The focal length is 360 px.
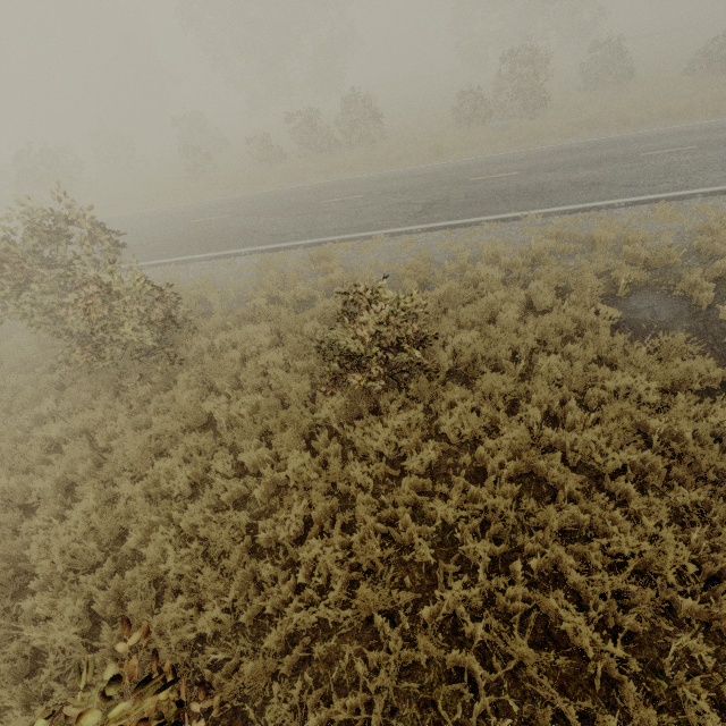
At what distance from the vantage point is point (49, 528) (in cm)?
542

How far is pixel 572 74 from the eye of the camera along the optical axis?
97.3 ft

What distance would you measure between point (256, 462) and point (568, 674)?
4.60m

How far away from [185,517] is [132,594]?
40.2 inches

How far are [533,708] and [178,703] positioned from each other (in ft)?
10.3

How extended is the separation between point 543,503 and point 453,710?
8.21 feet

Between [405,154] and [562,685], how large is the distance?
69.9ft

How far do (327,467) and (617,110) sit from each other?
938 inches

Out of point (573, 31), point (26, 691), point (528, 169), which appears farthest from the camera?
point (573, 31)

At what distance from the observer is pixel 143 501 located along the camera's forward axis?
5246 millimetres

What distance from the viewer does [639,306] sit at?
751 cm

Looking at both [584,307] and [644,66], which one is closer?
[584,307]

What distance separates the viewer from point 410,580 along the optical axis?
172 inches

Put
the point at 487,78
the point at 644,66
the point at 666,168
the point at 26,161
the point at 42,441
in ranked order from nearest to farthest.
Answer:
the point at 42,441 < the point at 666,168 < the point at 26,161 < the point at 644,66 < the point at 487,78

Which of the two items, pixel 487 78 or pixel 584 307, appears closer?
pixel 584 307

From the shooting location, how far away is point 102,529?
5188 millimetres

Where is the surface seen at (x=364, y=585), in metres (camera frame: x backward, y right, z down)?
(-3.81, 0.02, 2.34)

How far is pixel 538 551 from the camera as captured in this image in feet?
13.3

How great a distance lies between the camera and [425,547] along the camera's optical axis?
4.50m

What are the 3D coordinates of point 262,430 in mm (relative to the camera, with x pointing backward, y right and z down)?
(-6500, -1798, 1209)

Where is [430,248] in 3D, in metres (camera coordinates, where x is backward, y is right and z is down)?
(-10.58, 1.97, -3.32)

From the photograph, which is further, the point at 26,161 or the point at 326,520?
the point at 26,161

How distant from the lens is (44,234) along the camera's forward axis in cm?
880
